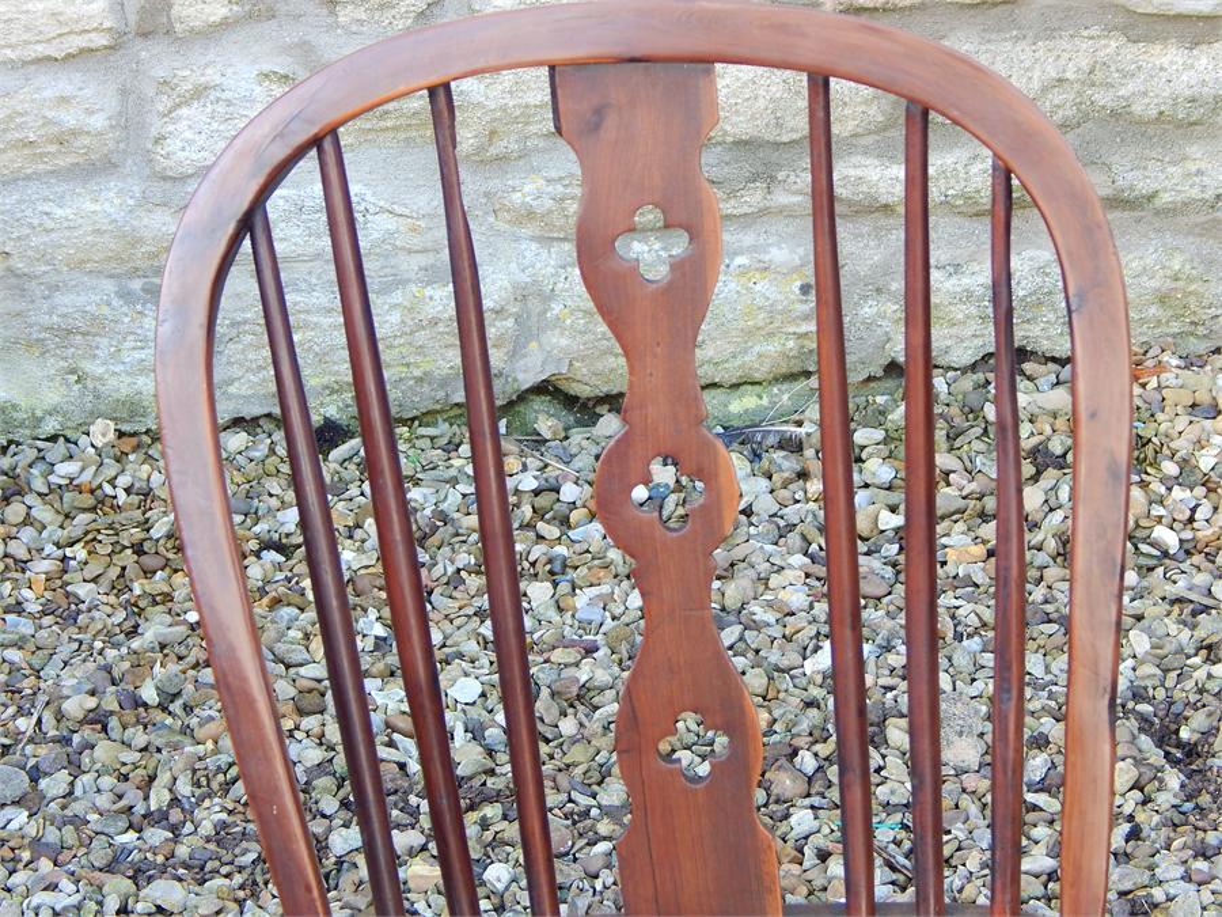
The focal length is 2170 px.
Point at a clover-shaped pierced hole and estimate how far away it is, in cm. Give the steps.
Location: (652, 243)
Opposite edges: (646, 207), (657, 279)
Apparent size = √((657 − 646)² + (279 − 207)²) = 73 px
Actual size ≈ 3.3 cm
Depth = focal length × actual size ÷ apparent size = 2170 × 3.3 ÷ 73 = 98.1 cm
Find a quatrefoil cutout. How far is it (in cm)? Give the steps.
Location: (668, 493)
Opposite edges: (649, 462), (686, 523)
Apparent size = √((686 − 649)² + (523 − 462)²) = 71 px
Actual size ≈ 3.3 cm
Depth = focal length × actual size ÷ apparent size = 2170 × 3.3 ÷ 71 = 100.9 cm
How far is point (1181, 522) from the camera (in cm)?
96.7
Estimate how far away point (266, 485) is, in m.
1.02
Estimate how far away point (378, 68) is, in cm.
62.9
